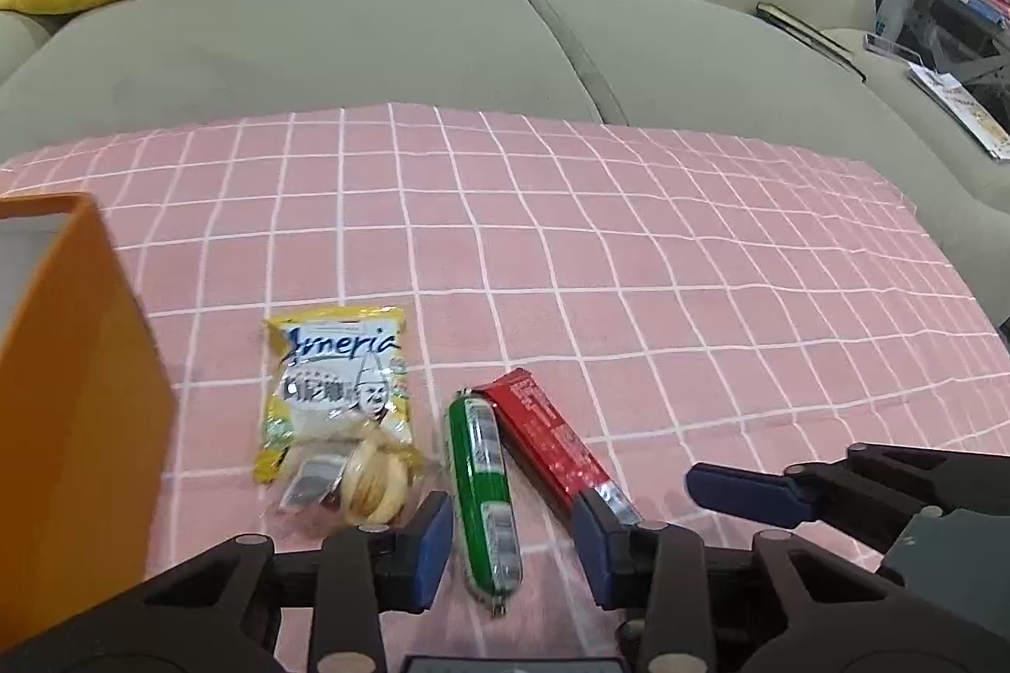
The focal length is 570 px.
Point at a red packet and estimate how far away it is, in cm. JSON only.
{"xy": [538, 432], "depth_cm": 23.1}
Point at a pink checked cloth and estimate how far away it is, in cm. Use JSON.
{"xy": [701, 299], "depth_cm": 32.6}
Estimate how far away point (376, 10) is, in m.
0.516
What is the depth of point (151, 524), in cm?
18.4
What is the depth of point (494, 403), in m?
0.237
